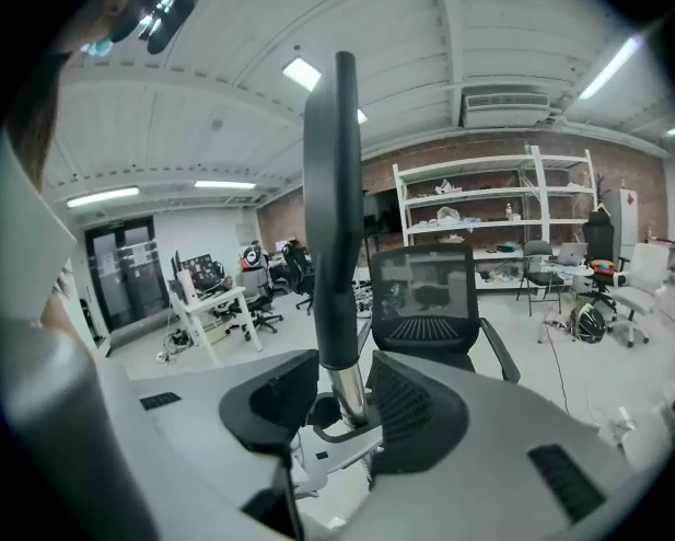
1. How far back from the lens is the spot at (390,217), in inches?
About 106.5 inches from the camera.
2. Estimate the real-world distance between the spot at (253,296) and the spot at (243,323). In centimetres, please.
It comes to 74.3 centimetres.
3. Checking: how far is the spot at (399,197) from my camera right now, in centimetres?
Looks like 227.8 centimetres.
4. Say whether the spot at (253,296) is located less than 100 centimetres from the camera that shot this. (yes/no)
No
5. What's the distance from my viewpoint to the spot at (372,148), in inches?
Estimated at 113.5 inches.
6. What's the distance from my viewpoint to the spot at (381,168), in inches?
Its depth is about 117.0 inches.
